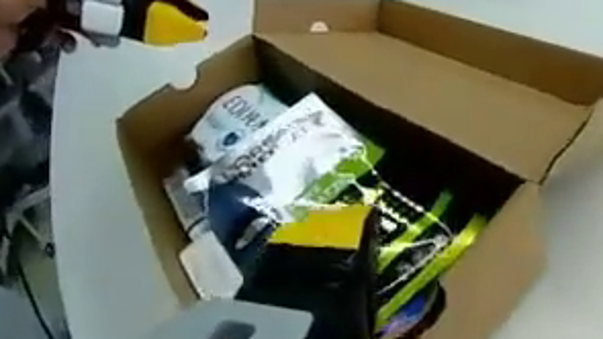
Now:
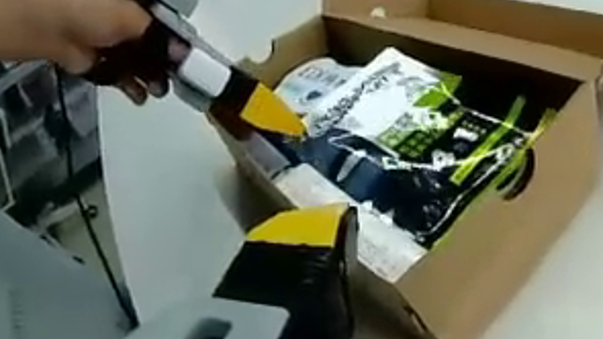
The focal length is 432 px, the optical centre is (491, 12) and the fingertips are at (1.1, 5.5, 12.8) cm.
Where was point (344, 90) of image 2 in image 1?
[260, 137]
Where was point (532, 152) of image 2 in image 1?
[444, 288]
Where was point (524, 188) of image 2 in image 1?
[434, 325]
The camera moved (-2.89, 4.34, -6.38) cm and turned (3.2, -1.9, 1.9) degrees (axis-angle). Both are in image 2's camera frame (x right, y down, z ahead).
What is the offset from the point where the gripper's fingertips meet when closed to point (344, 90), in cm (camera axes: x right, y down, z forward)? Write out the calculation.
Match in image 1: (260, 137)
Lens distortion: too large to triangulate
Depth: about 31.1 cm
Right of the camera: about -11.2 cm
Down from the camera: about 5.9 cm
From the fingertips = (right, down, depth) - fingertips = (-11.2, 5.9, 31.1) - (1.1, 5.5, 12.8) = (-12.3, 0.4, 18.3) cm
Between the fingers? no
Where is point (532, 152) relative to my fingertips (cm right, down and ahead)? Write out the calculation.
Match in image 1: (444, 288)
Lens distortion: too large to triangulate
Depth: about 19.4 cm
Right of the camera: about 1.9 cm
Down from the camera: about 6.5 cm
From the fingertips = (right, down, depth) - fingertips = (1.9, 6.5, 19.4) - (1.1, 5.5, 12.8) = (0.8, 1.0, 6.6) cm
Between the fingers? no
